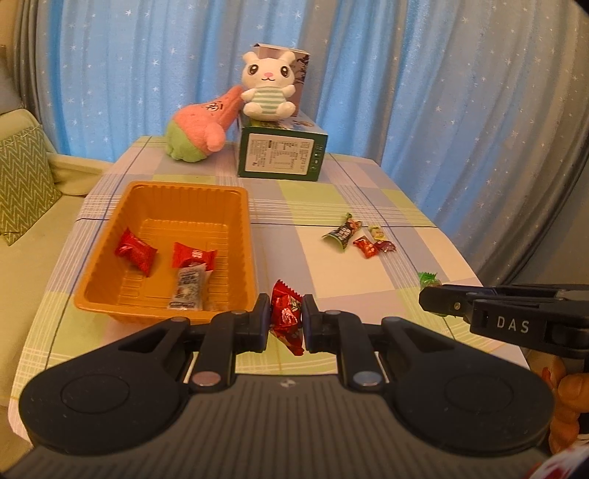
1. Is the red candy at (287, 317) nearer than 30 centimeters to the camera or not?
Yes
2. Camera distance of the orange tray at (168, 243), in cm? Leave out the unit.
42.4
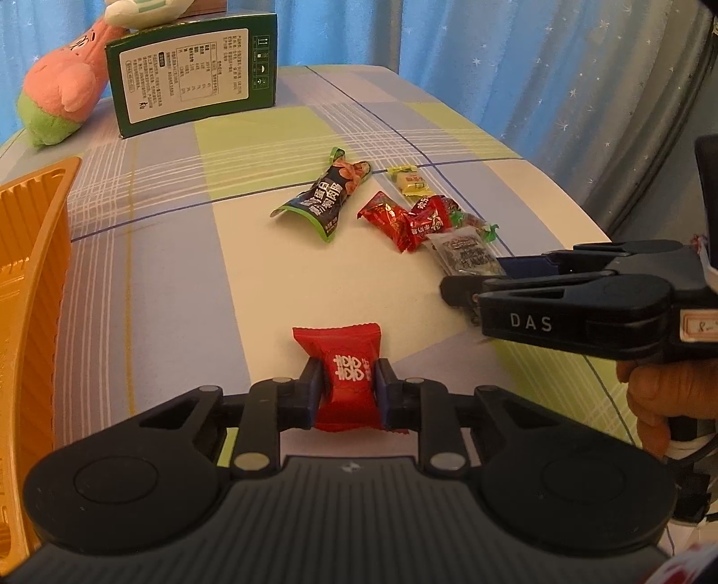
3. Is point (256, 28) nearer than 14 centimeters to the camera or not?
No
4. Camera distance of point (555, 394), in cm? Leave out the unit.
18.1
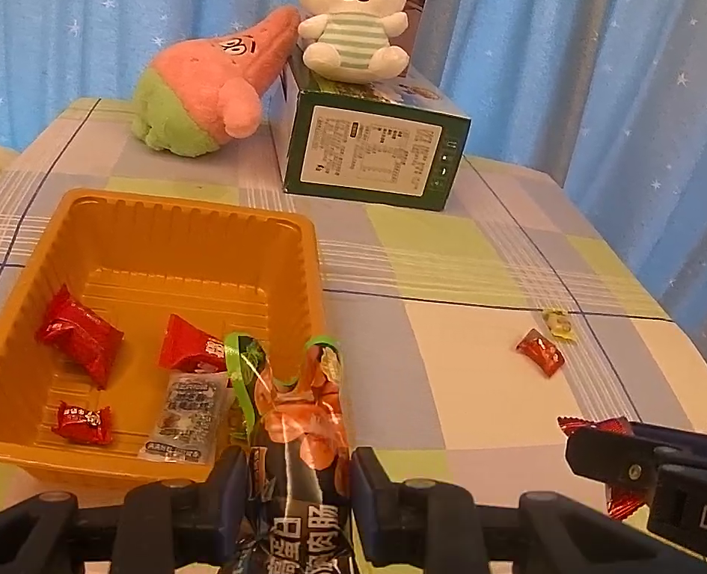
5. Is point (162, 361) nearer than 20 centimeters to the camera or not?
No
6. Camera distance of point (556, 242), in cm? Leave out the unit.
71.6
